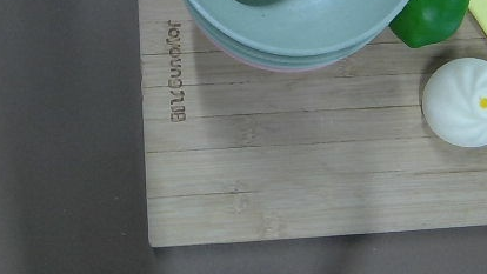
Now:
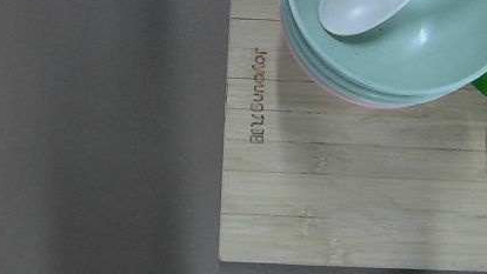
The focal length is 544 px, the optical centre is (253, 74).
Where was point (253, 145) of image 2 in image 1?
[175, 123]
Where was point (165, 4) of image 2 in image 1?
out of view
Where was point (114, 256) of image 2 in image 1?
[42, 254]
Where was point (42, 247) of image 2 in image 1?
out of view
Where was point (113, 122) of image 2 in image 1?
[27, 114]
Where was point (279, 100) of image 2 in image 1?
[198, 73]
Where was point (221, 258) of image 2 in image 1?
[153, 243]
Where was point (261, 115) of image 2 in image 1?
[180, 91]
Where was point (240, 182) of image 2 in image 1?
[165, 164]
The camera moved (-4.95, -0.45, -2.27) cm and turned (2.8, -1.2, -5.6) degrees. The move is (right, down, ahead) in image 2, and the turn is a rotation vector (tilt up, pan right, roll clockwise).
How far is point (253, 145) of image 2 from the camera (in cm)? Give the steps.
Same point in image 1: (175, 123)
Lens distortion: small
Corrected for the turn = (175, 123) rotated by (-2.8, 1.2, 5.6) degrees = (180, 142)
Disparity in x = 180 − 253 = -73 px
Pixels from centre = 180 − 253 = -73 px
Depth = (focal length × move right − pixels from centre × move ahead) ÷ disparity = (544 × (-4.95) − (-73) × (-2.27)) ÷ (-73) = (-2692.8 − 165.71) ÷ (-73) = -2858.51 ÷ (-73) = 39.2 cm
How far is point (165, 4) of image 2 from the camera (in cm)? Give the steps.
Same point in image 1: out of view, so can't triangulate
Depth ≈ 42.2 cm
